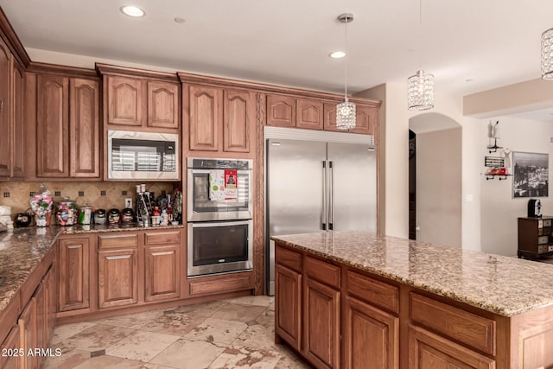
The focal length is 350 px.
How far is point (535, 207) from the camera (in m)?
6.633
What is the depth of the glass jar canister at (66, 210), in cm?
348.4
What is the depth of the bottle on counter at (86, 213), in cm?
360.0
